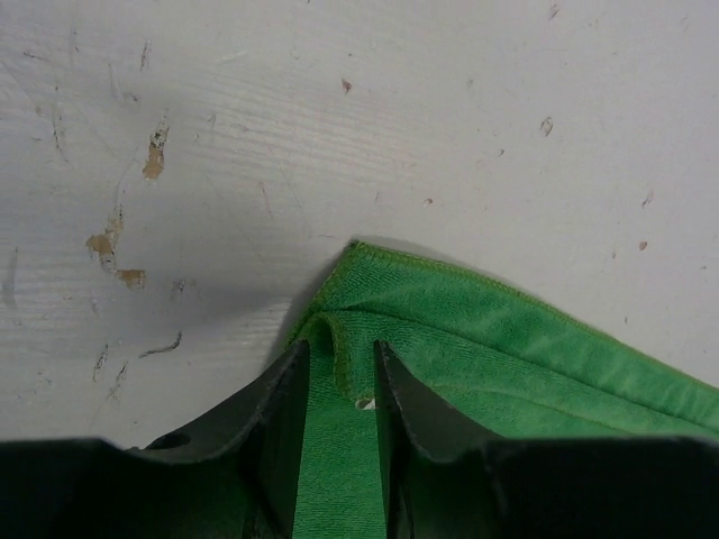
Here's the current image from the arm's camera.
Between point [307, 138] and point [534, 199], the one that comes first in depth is point [307, 138].
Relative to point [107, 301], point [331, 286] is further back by 27 millimeters.
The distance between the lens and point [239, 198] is 152 millimeters.
